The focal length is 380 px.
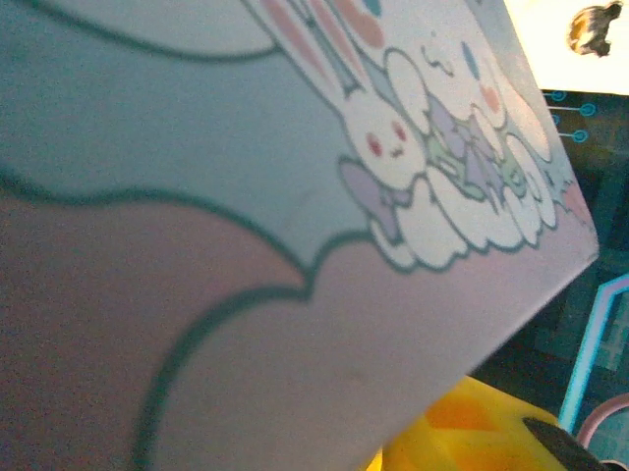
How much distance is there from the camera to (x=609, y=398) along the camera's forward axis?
0.500 metres

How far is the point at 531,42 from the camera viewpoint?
14.97 inches

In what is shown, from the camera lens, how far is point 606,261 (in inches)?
20.05

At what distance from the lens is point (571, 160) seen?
53.6 centimetres

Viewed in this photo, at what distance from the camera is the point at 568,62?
1.223ft

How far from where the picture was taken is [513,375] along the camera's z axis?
56.4cm

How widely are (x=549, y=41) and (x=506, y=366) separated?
43.9cm

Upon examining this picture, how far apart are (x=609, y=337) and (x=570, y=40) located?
1.255 ft

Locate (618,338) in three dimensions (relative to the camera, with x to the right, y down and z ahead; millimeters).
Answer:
(401, 136, 499)

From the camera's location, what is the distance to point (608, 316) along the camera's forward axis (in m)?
0.506

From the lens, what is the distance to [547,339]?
0.542 m

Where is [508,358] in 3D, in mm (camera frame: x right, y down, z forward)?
(291, 185, 568)

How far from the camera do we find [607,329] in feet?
1.659

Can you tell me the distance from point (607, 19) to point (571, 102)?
0.223 metres

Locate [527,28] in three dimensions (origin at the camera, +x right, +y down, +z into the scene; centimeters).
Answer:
(21.1, -20.5, 37.6)
